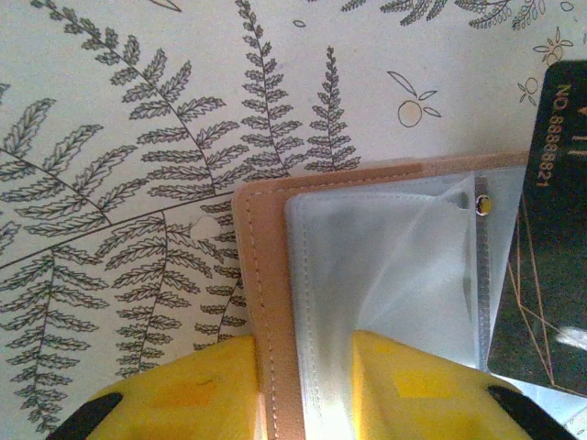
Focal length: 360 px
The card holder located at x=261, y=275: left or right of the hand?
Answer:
Left.
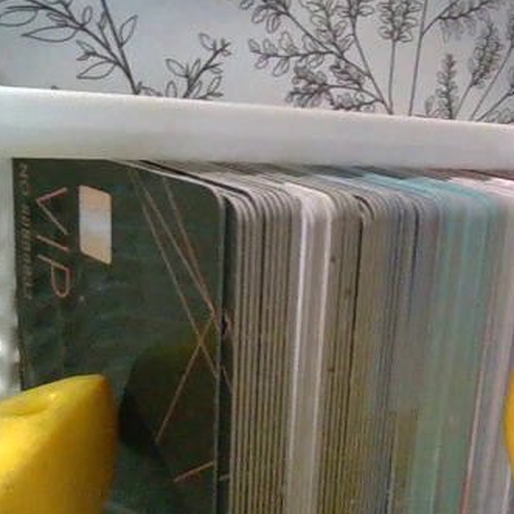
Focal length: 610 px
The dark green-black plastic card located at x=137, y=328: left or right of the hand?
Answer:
Left.
